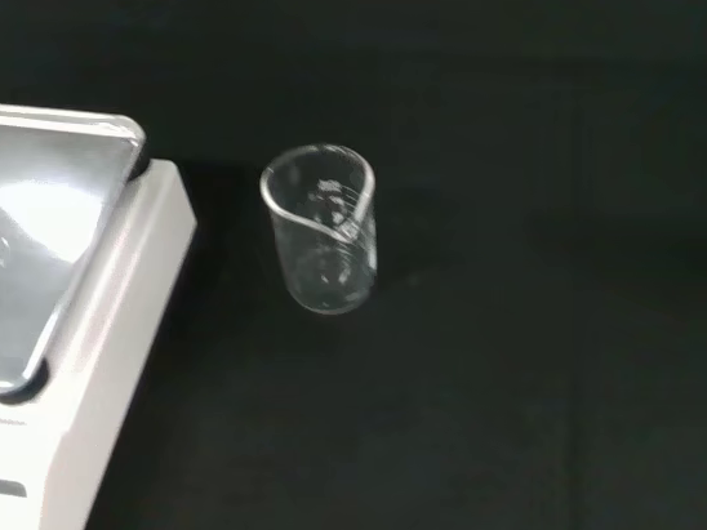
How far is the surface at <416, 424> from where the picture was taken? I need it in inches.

Looks like 14.9 inches.

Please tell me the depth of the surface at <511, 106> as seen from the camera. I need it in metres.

0.512 metres.

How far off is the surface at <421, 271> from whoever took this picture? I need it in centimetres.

Its depth is about 43.4 centimetres.

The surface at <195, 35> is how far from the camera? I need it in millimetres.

571 millimetres.

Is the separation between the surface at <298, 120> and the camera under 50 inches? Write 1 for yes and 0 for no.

1

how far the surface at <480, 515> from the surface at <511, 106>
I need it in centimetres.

Around 27.2 centimetres, point to point.

